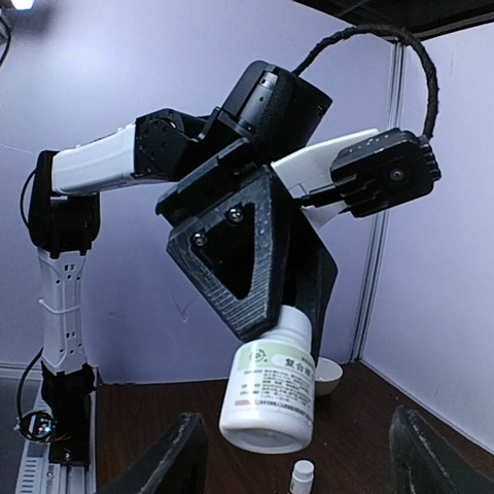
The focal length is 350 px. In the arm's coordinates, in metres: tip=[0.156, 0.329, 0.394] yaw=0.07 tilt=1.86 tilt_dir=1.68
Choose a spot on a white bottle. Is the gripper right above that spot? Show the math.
White bottle: at (266, 417)
Where the gripper would land: (298, 431)
Gap right in the picture: about -0.010 m
Gap up in the picture: about 0.001 m
Picture right, in the arm's axes = (cos(yaw), sin(yaw)) = (cos(0.07), sin(0.07)) = (0.998, 0.070)
Picture up, in the arm's axes = (-sin(yaw), cos(yaw)) = (-0.070, 0.998)
Move = gap right * picture right + gap up * picture up = -0.010 * (0.998, 0.070) + 0.001 * (-0.070, 0.998) = (-0.010, 0.000) m
New position = tip + move = (0.156, 0.329) + (-0.010, 0.000) = (0.146, 0.329) m
Distance to move = sqrt((-0.010)^2 + 0.000^2) = 0.010 m
Lined up (within 0.02 m)? 0.010 < 0.02, so yes
